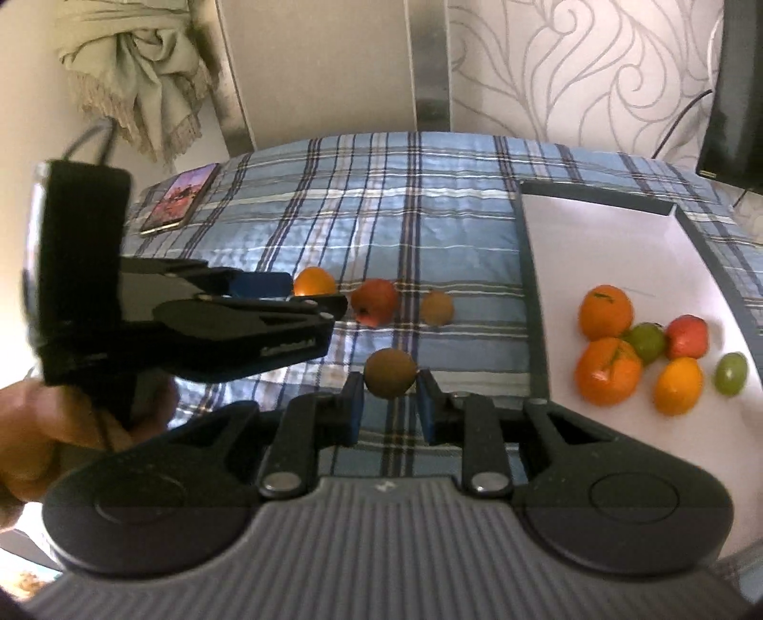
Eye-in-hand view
Query: Tell me how wide the red fruit at pixel (x=375, y=302) is. Answer in metres. Answer in JSON.
Result: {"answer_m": 0.030}
Query: Need depth of the brown kiwi-like fruit at pixel (x=390, y=369) from the camera. Answer in metres. Answer in JSON.
Result: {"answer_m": 0.132}
Query: Tell me the distance between the camera and the red fruit at pixel (x=375, y=302). Answer in metres. Answer in JSON.
Result: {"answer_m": 0.224}
